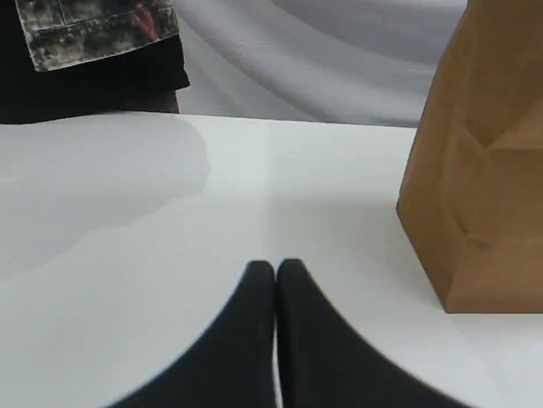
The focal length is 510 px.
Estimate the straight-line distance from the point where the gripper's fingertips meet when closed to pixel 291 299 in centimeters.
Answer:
2.7

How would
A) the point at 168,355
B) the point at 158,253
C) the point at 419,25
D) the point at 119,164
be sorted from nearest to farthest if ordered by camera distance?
the point at 168,355, the point at 158,253, the point at 119,164, the point at 419,25

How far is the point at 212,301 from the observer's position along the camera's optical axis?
373mm

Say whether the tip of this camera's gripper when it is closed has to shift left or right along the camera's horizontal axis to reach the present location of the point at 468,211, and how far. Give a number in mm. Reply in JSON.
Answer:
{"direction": "right", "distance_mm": 131}

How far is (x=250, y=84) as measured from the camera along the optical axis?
1303 millimetres

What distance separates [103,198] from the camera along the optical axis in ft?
1.575

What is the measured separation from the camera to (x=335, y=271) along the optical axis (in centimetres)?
41.5

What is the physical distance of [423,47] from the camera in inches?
46.31

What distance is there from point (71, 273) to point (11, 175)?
177 millimetres

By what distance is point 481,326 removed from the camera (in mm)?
376

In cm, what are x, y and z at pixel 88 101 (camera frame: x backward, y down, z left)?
(-65.6, -13.3, 23.7)

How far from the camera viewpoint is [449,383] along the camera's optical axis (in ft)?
1.081

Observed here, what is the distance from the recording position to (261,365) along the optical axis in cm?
7.5

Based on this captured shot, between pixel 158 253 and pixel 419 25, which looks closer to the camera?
pixel 158 253

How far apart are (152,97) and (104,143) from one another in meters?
0.148

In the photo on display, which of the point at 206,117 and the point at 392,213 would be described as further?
the point at 206,117

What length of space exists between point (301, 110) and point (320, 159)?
77.4 cm

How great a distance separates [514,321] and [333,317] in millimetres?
344

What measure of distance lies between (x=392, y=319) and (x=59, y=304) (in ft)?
0.771

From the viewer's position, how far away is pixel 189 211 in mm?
473

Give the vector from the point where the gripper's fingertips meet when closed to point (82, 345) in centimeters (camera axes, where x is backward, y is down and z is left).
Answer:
(-20.7, 6.7, 12.1)

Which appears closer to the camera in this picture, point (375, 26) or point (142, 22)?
point (142, 22)

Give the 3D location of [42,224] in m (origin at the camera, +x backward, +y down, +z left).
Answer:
(-0.436, 0.017, 0.195)

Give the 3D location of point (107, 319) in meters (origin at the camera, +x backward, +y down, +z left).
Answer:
(-0.350, 0.078, 0.111)

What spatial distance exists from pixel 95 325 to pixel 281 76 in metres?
1.026

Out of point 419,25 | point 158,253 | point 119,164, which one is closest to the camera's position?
point 158,253

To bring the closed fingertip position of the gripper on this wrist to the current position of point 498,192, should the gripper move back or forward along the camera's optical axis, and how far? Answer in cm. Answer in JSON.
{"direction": "forward", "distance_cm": 20.7}
